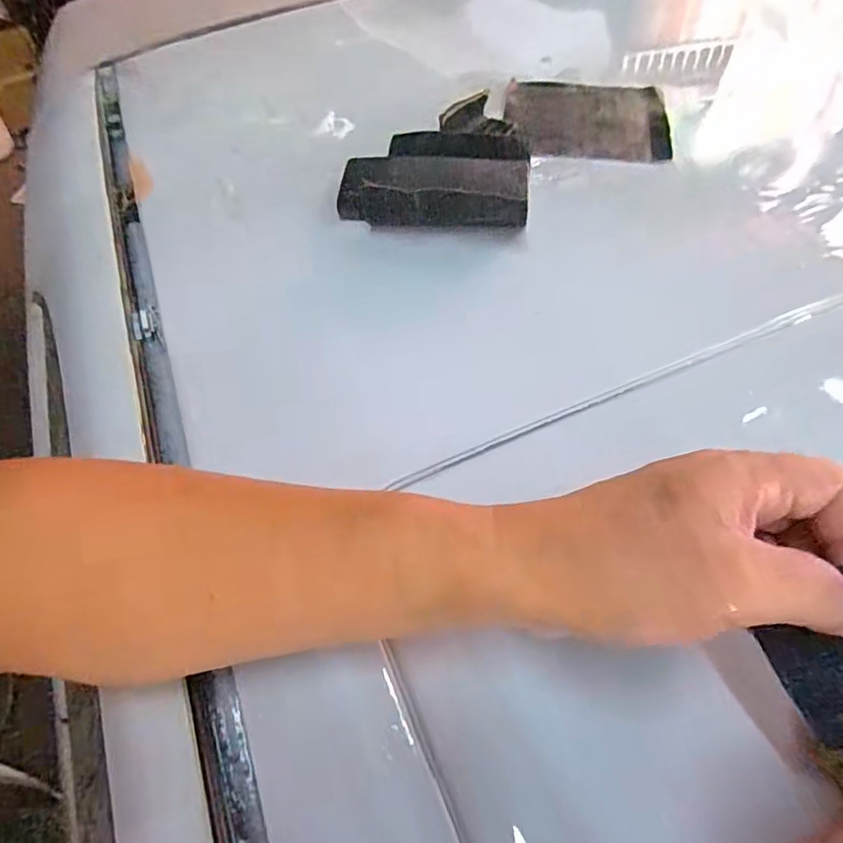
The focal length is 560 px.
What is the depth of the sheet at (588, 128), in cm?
48.2
